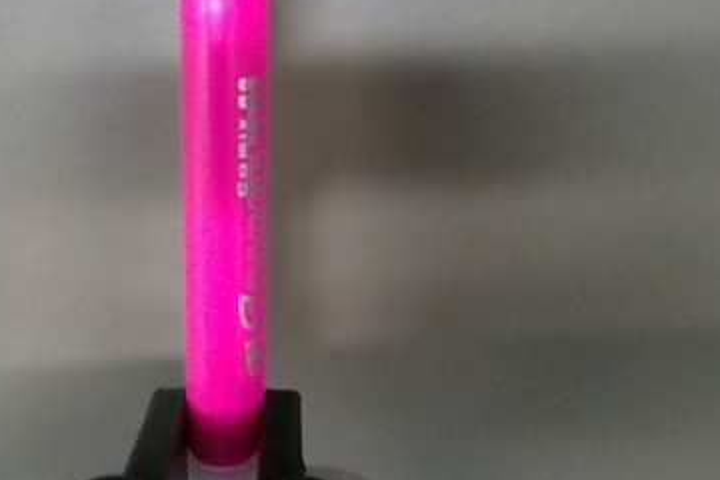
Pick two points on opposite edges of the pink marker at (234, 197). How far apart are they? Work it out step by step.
True size ≈ 1.5 cm
Endpoints: (184, 197), (266, 197)
Apparent size = 266 - 184 = 82 px
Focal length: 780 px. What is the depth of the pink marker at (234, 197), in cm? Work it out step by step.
Depth = focal length · true size / apparent size = 780 · 1.5 / 82 = 14.3 cm
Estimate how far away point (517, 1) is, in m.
0.16
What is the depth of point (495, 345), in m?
0.18
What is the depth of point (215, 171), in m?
0.14
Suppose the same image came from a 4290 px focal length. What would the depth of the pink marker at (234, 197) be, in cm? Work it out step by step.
Depth = focal length · true size / apparent size = 4290 · 1.5 / 82 = 78.5 cm
